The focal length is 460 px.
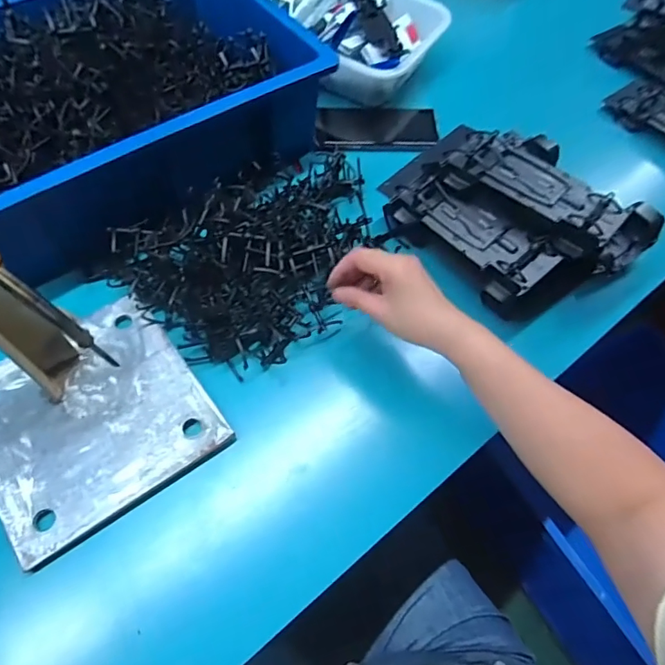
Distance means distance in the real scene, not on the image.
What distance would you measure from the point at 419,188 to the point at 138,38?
12.96 inches

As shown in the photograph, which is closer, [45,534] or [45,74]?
[45,534]

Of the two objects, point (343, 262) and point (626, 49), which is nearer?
point (343, 262)

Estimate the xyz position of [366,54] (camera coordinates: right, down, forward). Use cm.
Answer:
(3.7, -33.6, 62.2)

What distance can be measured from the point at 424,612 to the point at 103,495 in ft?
1.189

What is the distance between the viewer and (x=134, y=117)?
530 mm

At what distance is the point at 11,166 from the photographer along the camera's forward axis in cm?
46.5

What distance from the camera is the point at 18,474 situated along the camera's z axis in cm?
36.9

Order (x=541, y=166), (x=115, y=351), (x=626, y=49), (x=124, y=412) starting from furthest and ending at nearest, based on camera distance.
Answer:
1. (x=626, y=49)
2. (x=541, y=166)
3. (x=115, y=351)
4. (x=124, y=412)

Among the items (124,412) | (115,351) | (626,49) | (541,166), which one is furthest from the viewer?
(626,49)

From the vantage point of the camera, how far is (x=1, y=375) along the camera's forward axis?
0.422 m

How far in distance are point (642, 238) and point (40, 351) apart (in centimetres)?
57.4

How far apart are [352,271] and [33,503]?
33.0 centimetres

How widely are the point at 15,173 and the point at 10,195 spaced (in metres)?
0.092

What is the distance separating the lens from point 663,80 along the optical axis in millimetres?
674

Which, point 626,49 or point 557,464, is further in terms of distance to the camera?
point 626,49

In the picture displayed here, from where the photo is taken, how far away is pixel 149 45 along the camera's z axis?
0.515 meters

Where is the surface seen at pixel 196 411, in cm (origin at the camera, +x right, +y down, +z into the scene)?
(-12.5, 7.5, 40.7)

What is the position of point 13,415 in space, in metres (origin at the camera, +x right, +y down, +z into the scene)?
(-0.294, 0.079, 0.399)

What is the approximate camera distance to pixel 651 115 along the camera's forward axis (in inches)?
24.91

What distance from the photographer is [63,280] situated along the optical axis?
0.493m

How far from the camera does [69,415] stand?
0.400 m

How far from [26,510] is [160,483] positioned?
0.360 ft
